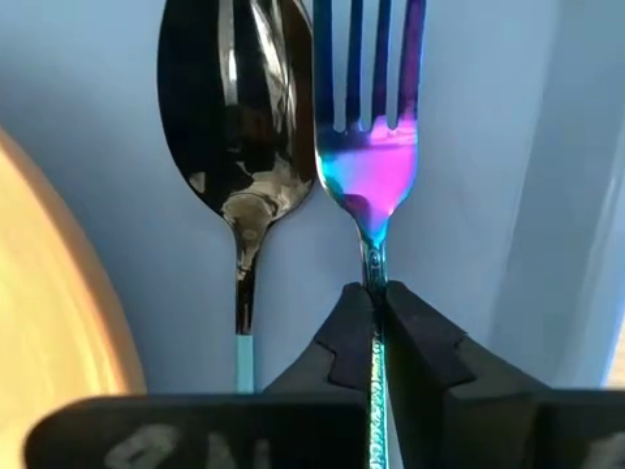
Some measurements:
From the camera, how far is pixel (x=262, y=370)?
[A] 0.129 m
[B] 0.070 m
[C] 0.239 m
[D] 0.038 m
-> A
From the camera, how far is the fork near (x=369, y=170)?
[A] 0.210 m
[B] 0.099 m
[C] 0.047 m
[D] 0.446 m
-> B
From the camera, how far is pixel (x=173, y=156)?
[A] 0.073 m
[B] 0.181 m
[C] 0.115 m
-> C
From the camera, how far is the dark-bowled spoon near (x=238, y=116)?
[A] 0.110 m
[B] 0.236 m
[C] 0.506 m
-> A
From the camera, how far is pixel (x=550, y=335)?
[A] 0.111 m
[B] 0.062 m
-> A
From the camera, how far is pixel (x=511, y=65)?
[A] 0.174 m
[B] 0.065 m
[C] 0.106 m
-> C
